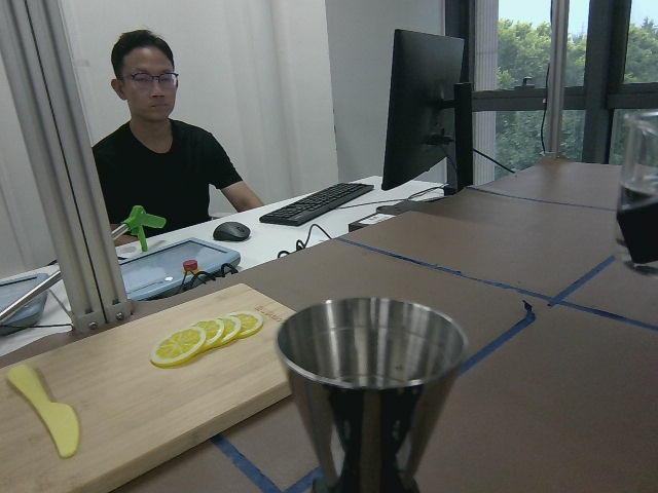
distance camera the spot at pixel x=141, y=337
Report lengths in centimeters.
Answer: 55 centimeters.
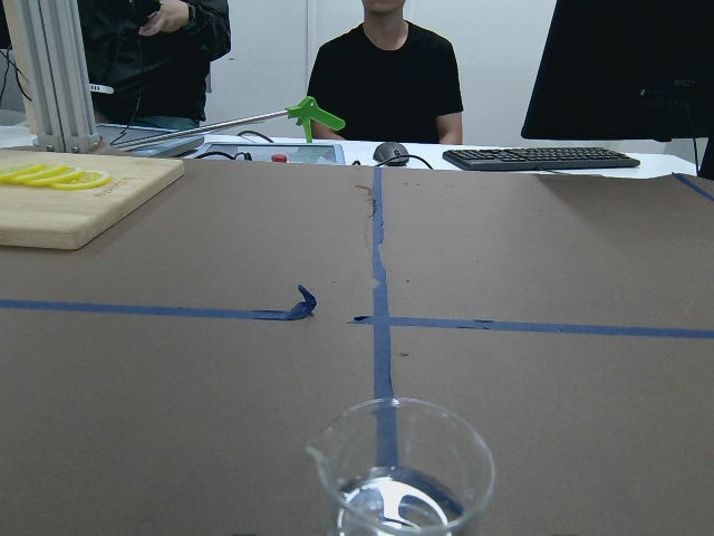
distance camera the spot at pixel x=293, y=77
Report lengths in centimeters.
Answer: 246 centimeters.
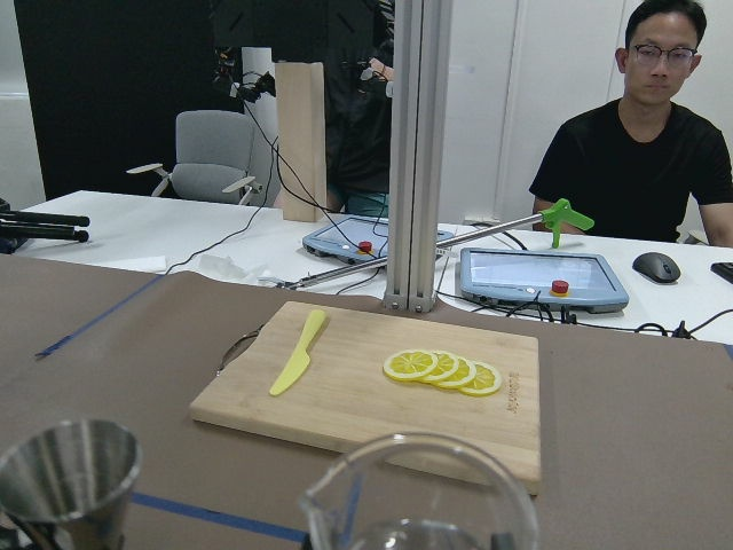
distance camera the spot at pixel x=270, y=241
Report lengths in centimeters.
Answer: 128 centimeters.
